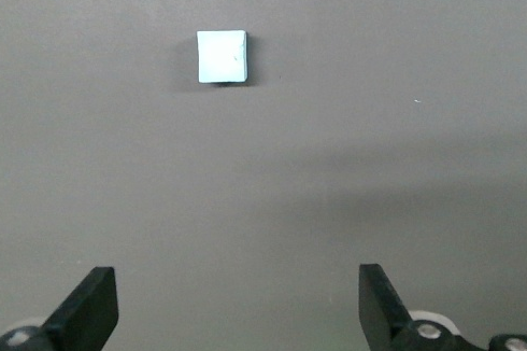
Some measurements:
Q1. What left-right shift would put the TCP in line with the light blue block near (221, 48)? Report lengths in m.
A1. left: 0.045

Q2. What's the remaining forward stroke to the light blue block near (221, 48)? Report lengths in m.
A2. 0.358

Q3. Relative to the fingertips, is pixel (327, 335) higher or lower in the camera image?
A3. lower

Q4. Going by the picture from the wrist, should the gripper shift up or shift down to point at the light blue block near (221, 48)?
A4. up

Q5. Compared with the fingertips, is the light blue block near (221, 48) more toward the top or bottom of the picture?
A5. top

